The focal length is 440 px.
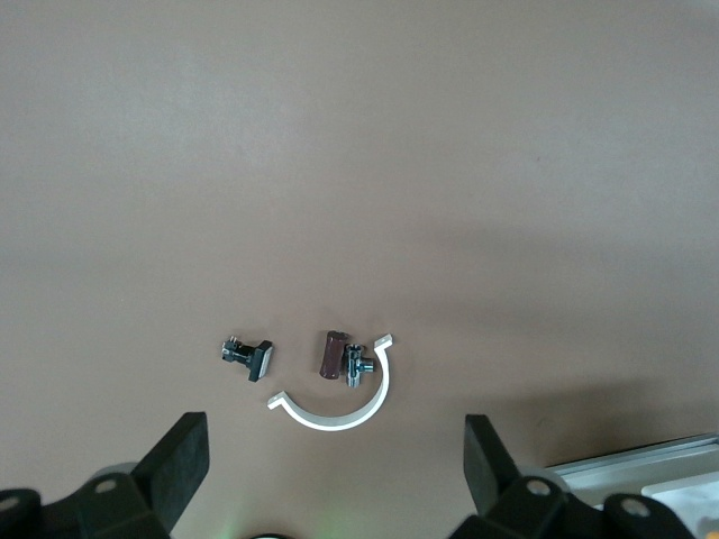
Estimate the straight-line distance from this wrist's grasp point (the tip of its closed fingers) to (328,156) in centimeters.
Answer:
44.5

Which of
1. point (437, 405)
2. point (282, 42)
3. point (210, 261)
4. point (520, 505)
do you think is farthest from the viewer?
point (437, 405)

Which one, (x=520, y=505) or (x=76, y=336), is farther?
(x=76, y=336)

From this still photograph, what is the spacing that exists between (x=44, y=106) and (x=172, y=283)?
26.4 centimetres

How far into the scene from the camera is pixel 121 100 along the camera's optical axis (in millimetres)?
532

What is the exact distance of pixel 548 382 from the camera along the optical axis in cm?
63.5

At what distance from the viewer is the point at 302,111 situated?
54.1 cm

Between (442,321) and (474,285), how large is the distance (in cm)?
6.7

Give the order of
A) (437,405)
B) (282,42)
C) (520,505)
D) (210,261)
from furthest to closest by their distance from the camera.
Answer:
1. (437,405)
2. (210,261)
3. (282,42)
4. (520,505)

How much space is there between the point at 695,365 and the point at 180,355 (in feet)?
2.454

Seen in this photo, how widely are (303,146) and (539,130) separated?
0.988 feet

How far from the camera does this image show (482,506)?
128 millimetres

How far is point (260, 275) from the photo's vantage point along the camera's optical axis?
58.8 centimetres

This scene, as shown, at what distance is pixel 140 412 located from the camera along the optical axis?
2.067 feet

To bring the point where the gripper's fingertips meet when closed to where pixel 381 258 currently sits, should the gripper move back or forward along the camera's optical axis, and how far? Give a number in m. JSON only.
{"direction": "forward", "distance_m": 0.422}

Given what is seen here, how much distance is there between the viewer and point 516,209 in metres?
0.576

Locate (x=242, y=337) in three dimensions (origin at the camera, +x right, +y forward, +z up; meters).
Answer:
(-0.169, 0.608, -0.088)

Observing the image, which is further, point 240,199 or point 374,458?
point 374,458

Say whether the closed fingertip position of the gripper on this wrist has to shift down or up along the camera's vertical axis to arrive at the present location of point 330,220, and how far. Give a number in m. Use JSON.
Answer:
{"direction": "up", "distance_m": 0.133}

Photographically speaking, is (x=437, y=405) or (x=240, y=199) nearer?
(x=240, y=199)

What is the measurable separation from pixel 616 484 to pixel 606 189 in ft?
1.442

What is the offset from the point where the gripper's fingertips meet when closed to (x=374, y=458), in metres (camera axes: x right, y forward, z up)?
(0.028, 0.492, -0.217)

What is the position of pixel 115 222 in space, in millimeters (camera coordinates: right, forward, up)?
(-325, 567, 67)

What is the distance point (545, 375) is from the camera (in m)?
0.632

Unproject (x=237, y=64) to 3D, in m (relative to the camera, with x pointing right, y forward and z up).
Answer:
(-0.153, 0.526, 0.255)

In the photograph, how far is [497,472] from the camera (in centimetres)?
11.4

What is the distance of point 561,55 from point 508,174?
15.4 centimetres
